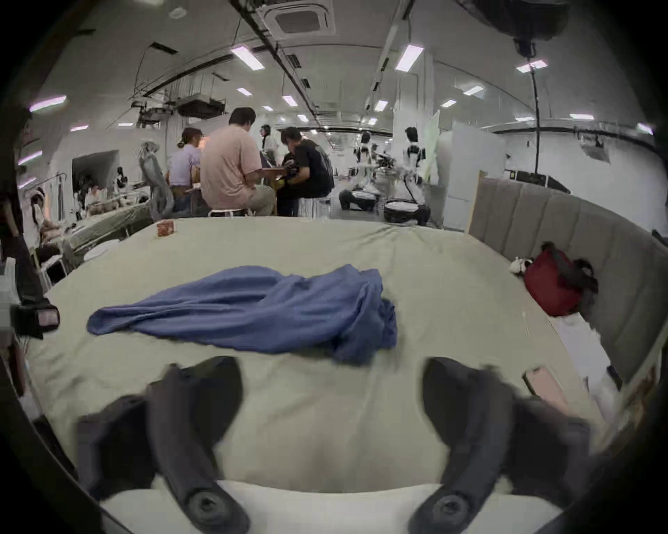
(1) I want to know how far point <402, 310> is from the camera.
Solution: It's about 345 mm away.
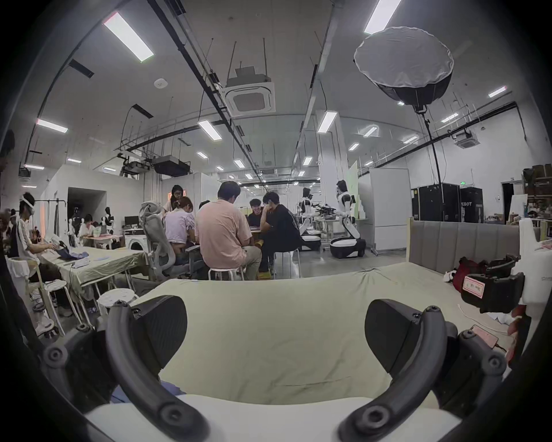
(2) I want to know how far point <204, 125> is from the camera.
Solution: It's about 3293 mm away.
